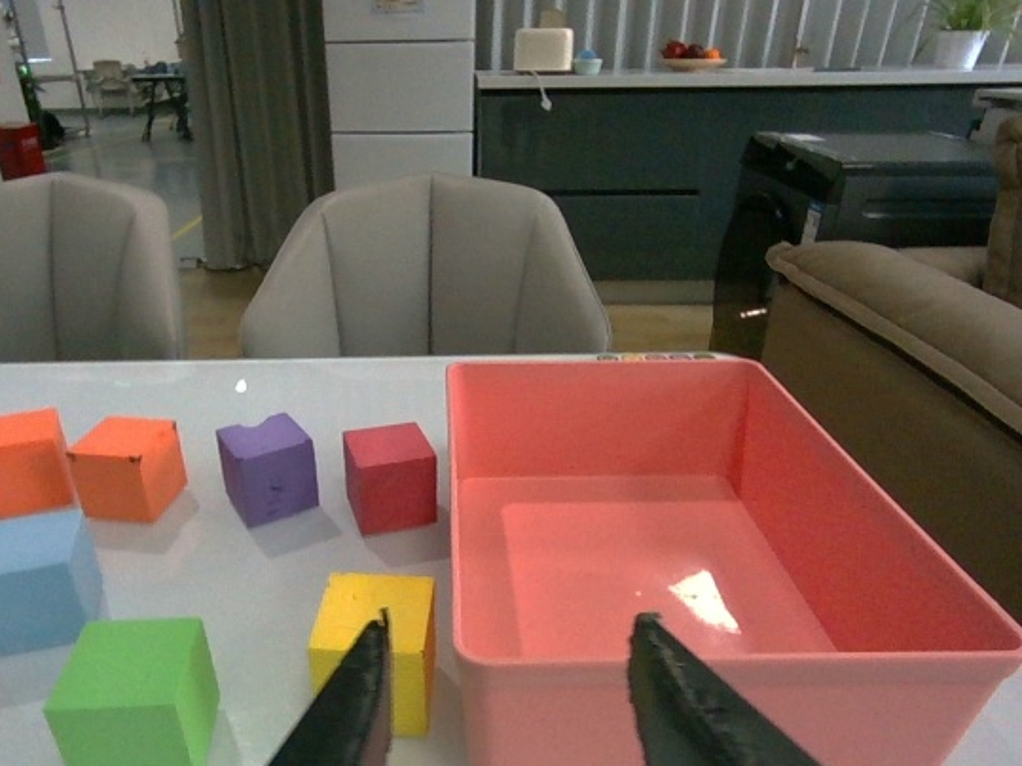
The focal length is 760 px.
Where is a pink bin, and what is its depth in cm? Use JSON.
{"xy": [674, 488], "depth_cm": 61.3}
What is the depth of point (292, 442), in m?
0.569
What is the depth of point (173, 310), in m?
1.018
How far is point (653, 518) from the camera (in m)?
0.580
